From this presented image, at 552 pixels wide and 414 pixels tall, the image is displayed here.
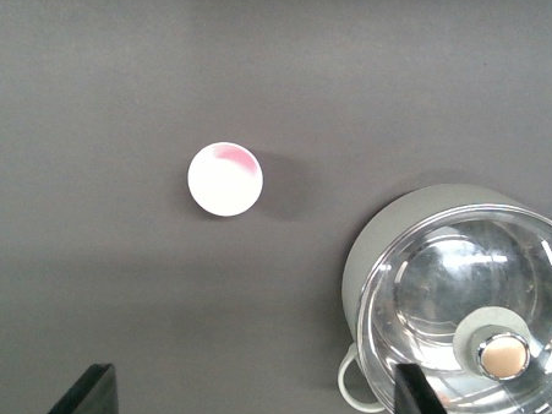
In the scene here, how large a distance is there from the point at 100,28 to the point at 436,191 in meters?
0.42

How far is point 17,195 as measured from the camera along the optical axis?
1.908 ft

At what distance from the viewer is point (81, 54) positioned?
1.807 feet

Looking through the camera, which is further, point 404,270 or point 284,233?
point 284,233

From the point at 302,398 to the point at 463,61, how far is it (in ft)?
1.51

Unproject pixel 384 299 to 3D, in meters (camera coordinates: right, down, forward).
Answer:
(0.118, 0.101, 0.513)

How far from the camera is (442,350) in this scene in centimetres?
53.4

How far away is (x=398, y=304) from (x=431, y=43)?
29.8 centimetres

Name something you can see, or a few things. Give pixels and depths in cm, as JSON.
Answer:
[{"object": "grey pot", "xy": [482, 317], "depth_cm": 41.5}]

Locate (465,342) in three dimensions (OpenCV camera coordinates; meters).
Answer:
(0.169, 0.121, 0.419)

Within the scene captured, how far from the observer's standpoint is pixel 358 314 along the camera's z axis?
463 mm

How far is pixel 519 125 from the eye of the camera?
21.55 inches

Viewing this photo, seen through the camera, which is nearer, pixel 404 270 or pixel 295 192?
pixel 404 270

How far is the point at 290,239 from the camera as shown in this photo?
581 mm

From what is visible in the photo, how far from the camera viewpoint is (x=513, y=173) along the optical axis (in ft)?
1.83

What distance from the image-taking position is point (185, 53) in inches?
21.53

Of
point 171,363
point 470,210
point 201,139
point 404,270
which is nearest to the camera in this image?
point 470,210

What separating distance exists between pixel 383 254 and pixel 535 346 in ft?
0.70
